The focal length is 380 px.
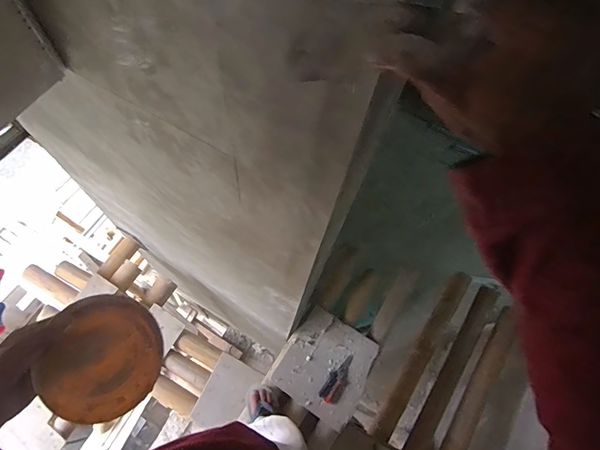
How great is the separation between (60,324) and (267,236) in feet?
1.102

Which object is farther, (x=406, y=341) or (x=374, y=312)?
(x=406, y=341)

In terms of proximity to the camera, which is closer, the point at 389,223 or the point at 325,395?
the point at 325,395

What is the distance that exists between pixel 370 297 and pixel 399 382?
420 mm

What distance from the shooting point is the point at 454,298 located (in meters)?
1.824

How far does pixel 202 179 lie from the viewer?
1.969 ft

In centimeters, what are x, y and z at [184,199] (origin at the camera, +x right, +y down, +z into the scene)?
(-25.2, -5.5, 79.8)

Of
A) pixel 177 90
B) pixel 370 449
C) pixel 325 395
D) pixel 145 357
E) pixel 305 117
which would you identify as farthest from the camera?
pixel 370 449

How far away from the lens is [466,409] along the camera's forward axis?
168.9 cm

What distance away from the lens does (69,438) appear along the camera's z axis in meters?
1.381

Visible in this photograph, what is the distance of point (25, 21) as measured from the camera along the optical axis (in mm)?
424

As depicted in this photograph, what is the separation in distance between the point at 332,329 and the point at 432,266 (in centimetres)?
45.2

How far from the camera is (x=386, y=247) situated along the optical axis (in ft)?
5.216

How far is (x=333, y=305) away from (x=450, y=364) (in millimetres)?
623

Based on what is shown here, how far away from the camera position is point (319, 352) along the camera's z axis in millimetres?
1463

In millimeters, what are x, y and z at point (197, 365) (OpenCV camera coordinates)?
(-401, 543, 1468)

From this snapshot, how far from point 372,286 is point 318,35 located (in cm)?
147.3

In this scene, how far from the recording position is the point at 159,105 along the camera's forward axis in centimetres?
46.6

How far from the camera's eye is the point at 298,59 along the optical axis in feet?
0.629

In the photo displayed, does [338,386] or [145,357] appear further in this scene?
[338,386]

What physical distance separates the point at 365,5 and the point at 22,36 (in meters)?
0.476

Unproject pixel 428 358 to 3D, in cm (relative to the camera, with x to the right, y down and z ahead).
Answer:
(54.9, 57.3, 174.2)

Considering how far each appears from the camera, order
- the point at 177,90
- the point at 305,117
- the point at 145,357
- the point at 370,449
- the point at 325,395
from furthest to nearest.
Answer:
1. the point at 370,449
2. the point at 325,395
3. the point at 145,357
4. the point at 177,90
5. the point at 305,117
